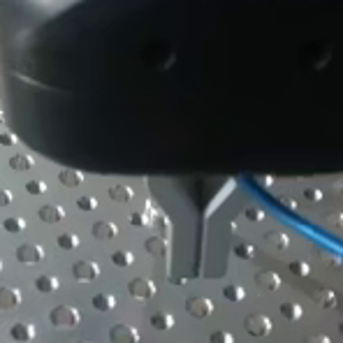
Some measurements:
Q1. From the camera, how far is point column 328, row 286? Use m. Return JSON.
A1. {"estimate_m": 0.247}

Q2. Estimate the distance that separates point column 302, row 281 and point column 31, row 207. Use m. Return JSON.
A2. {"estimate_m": 0.100}

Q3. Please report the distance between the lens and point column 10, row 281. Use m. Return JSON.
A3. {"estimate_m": 0.227}

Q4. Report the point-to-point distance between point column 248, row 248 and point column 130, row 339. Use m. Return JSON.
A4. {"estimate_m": 0.060}

